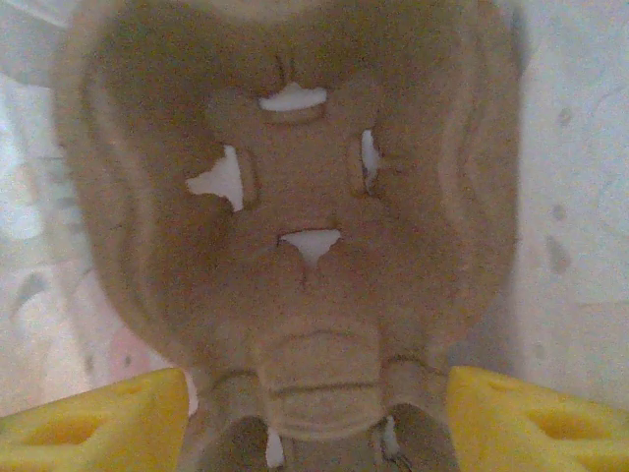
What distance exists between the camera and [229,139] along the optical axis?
4.74 inches

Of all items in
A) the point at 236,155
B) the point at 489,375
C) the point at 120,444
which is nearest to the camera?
the point at 120,444

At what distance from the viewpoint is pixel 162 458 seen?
0.264ft

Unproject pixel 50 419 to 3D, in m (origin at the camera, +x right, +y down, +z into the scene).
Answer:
(-0.047, 0.032, 0.069)

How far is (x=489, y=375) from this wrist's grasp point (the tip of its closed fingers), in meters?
0.039

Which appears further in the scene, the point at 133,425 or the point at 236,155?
the point at 236,155

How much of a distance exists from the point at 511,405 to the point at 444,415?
1.17 inches

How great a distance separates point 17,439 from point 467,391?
0.274ft

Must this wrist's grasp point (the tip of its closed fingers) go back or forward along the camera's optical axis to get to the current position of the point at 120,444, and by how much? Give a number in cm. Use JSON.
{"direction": "back", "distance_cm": 3.0}

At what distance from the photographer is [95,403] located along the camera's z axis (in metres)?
0.073

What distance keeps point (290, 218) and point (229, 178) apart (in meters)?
0.024

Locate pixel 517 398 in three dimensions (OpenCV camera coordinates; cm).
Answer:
(3.9, 3.0, 7.3)

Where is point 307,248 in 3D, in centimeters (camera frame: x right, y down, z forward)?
(-0.3, 0.3, 13.4)

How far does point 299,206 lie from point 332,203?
1.1cm

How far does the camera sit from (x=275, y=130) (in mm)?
120

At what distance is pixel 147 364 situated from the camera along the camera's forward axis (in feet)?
0.367

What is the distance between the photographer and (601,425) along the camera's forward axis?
65 millimetres

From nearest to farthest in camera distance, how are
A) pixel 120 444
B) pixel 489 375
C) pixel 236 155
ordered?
pixel 120 444, pixel 489 375, pixel 236 155

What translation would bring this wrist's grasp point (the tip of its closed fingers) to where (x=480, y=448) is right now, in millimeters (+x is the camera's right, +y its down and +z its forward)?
(33, 7, -16)

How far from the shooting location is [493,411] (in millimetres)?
71

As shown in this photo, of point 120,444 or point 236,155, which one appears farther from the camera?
point 236,155

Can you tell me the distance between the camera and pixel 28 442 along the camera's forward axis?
6.2 centimetres

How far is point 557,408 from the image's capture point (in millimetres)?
71

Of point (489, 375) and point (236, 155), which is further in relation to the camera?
point (236, 155)

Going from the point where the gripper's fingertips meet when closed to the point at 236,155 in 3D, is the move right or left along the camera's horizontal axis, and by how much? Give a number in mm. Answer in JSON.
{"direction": "left", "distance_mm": 26}
